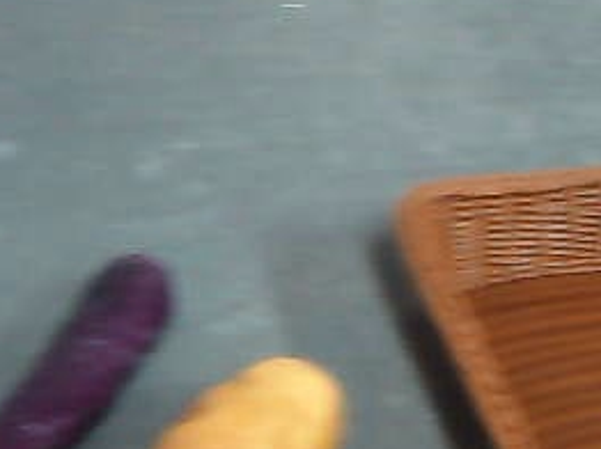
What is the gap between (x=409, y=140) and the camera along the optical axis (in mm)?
694

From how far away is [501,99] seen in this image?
0.743m

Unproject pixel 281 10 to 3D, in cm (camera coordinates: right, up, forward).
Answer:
(-1.3, 15.7, 79.8)

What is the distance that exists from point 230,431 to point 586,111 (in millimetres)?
428

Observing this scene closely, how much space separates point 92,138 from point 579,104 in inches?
13.40

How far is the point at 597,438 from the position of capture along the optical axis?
1.679 feet

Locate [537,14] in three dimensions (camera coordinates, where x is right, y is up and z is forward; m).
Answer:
(0.191, 0.169, 0.842)

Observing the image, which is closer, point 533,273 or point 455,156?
point 533,273

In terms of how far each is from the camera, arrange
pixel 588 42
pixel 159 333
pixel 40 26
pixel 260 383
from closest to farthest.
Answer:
pixel 260 383, pixel 159 333, pixel 40 26, pixel 588 42

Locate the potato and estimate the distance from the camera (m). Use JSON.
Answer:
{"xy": [248, 445], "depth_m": 0.426}

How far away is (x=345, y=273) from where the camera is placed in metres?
0.591

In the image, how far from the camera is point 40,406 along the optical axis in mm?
459

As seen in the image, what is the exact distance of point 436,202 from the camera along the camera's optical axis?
21.68 inches

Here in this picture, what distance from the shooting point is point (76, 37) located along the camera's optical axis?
73.5 centimetres

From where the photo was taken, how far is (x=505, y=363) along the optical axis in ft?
1.791

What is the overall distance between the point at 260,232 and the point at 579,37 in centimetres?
35.6

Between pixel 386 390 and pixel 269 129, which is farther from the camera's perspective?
pixel 269 129

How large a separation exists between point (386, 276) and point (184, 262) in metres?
0.112
